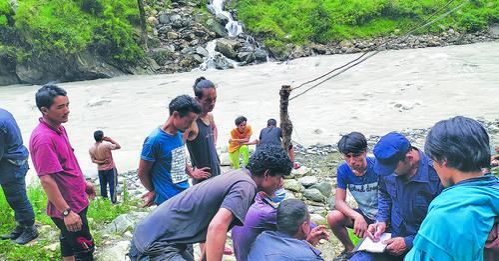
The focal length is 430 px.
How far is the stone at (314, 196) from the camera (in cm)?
611.3
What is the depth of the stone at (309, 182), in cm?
682.0
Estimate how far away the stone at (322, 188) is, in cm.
641.8
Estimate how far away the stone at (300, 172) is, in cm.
745.9
